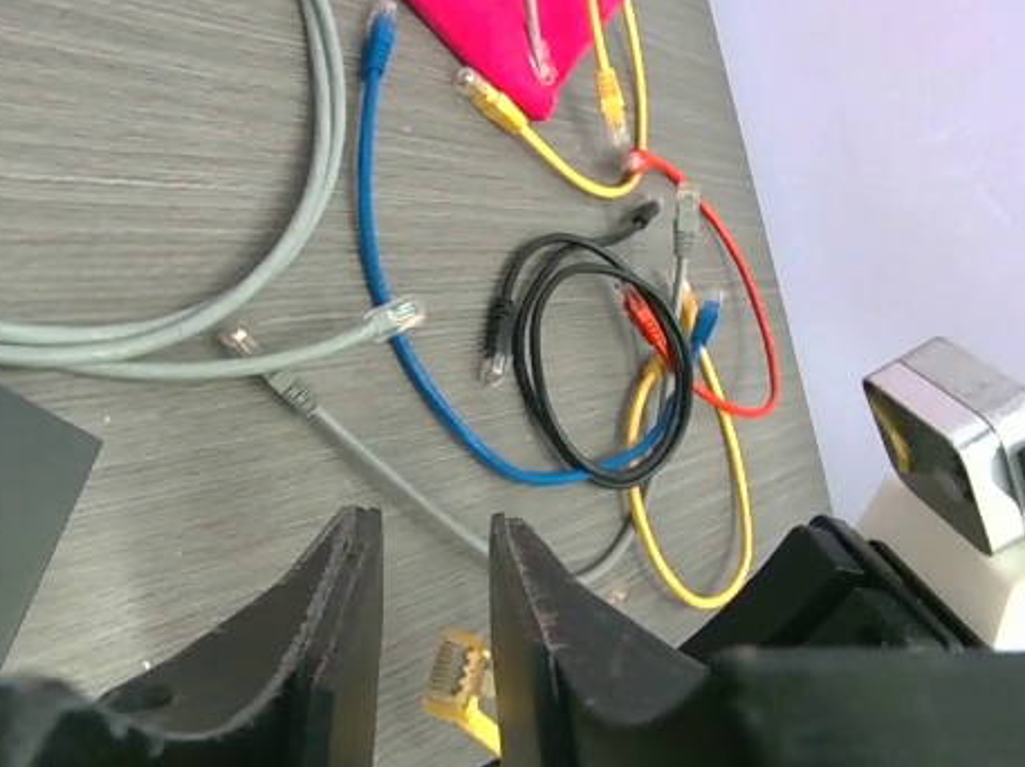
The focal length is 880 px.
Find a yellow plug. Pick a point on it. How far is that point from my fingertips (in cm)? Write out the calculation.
Where the fingertips would meet: pixel (433, 538), depth ≈ 14.9 cm
Yellow plug: pixel (487, 99), depth ≈ 44.7 cm
Ahead = object depth − fingertip depth = 44.7 − 14.9 = 29.8 cm
Right of the fingertips ≈ 2.1 cm
Down from the fingertips ≈ -18.6 cm
Distance = √(ahead² + right² + down²) = √(29.8² + 2.1² + (-18.6)²) = 35.2 cm
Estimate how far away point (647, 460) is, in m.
0.475
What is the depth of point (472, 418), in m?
0.407
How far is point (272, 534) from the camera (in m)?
0.315
